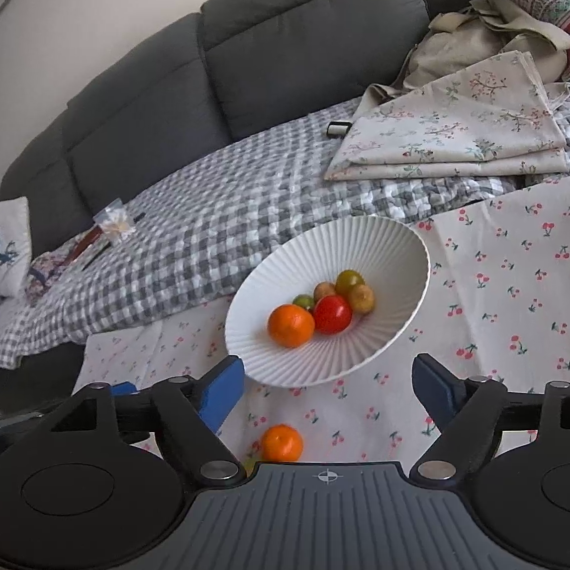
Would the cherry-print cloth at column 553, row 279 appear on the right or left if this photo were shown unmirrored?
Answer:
Right
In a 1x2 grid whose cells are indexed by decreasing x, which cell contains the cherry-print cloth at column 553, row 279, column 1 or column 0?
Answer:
Column 0
